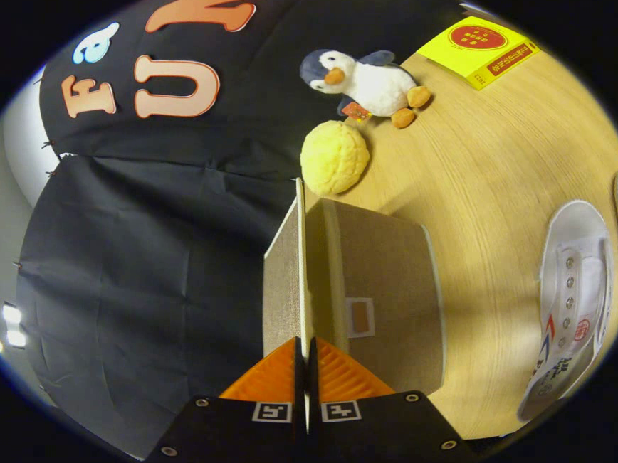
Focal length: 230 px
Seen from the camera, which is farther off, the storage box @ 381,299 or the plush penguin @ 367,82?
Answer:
the plush penguin
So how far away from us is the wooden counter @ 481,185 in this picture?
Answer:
9.3 inches
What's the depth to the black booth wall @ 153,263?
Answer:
27.1 inches
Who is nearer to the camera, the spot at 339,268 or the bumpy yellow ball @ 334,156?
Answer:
the spot at 339,268
